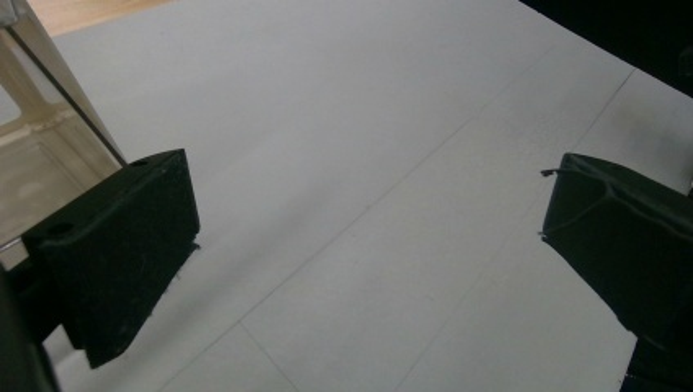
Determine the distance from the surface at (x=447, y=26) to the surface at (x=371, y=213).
About 29.7 centimetres.
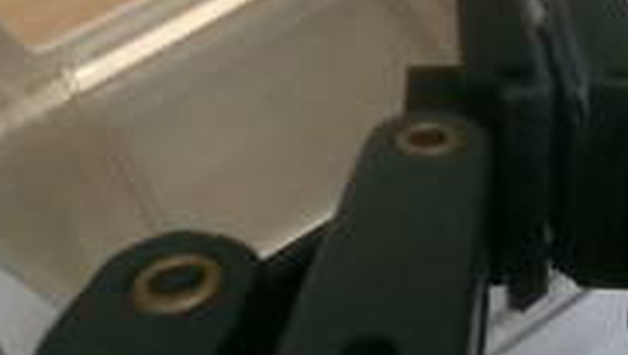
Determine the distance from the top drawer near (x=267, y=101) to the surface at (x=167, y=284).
About 17.7 centimetres.
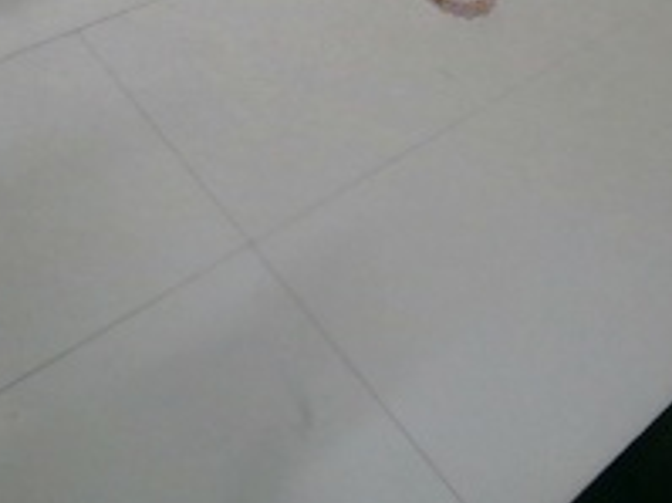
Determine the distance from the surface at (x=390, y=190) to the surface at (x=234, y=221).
About 5.1 centimetres.
